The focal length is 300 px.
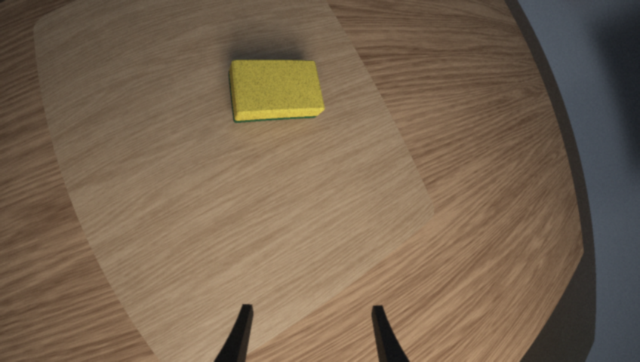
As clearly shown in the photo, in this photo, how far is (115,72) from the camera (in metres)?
0.226

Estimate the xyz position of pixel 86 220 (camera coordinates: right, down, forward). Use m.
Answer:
(-0.202, 0.034, 0.201)

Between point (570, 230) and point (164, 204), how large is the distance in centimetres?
87.1

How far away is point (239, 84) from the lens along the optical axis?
0.252 m

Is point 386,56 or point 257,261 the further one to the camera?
point 386,56

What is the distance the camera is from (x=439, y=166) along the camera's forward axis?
0.377 metres

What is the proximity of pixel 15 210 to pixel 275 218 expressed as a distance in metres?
0.259

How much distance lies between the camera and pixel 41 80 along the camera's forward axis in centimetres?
19.0

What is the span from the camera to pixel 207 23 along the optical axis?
27.1 centimetres

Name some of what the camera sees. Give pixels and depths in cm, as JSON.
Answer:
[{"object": "sponge", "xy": [274, 90], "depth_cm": 26.5}]

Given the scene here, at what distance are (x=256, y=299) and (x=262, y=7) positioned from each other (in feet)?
1.028

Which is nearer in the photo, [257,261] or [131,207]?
[131,207]

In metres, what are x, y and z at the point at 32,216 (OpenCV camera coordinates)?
(-0.259, 0.032, 0.177)

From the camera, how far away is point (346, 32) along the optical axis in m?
0.347

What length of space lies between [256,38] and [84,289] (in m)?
0.302

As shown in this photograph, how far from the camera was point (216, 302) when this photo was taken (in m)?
0.239

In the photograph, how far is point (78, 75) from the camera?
0.209 meters

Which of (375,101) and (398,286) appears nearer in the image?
(398,286)
